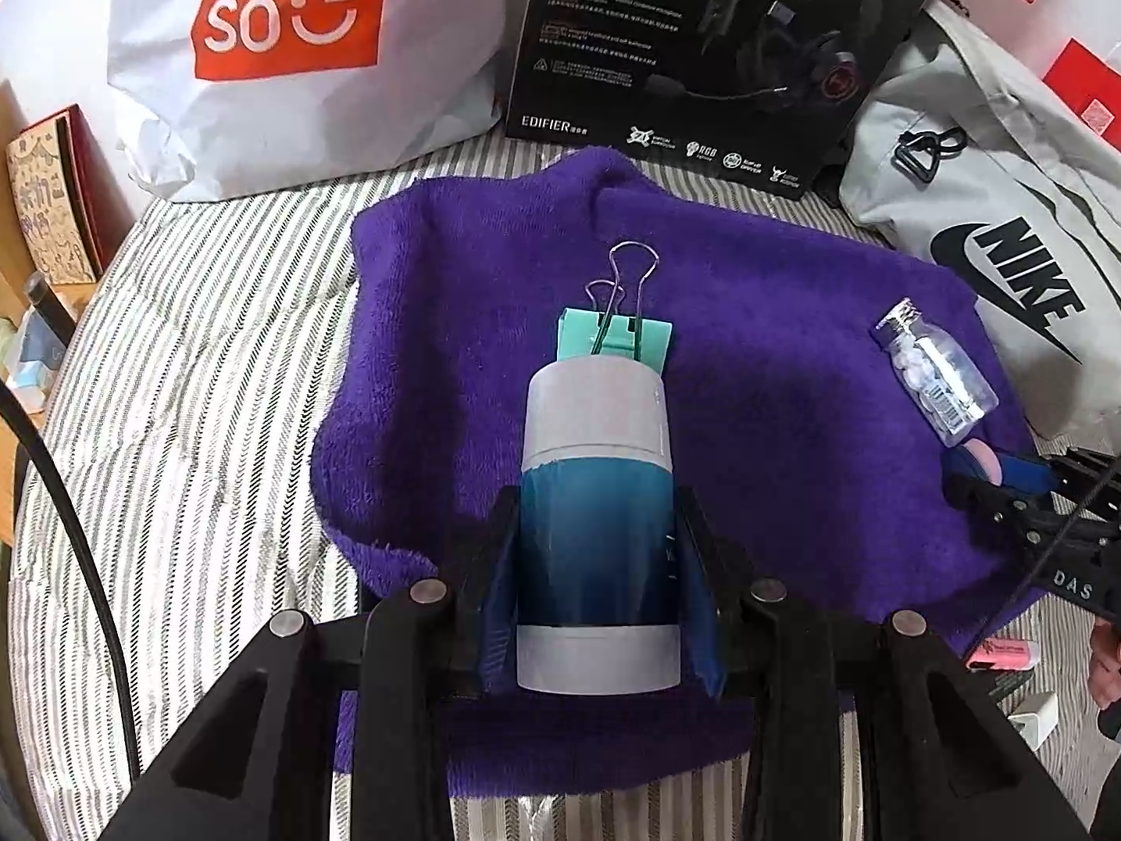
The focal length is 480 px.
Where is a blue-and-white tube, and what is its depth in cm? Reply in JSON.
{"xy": [596, 556], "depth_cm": 8.7}
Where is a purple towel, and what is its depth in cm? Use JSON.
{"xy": [808, 457], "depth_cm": 18.8}
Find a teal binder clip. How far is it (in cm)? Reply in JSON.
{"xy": [635, 338], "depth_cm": 17.6}
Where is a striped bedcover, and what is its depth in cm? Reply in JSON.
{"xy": [205, 359], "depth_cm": 15.2}
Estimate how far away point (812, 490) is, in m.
0.181
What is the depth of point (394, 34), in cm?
14.1
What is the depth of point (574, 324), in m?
0.172
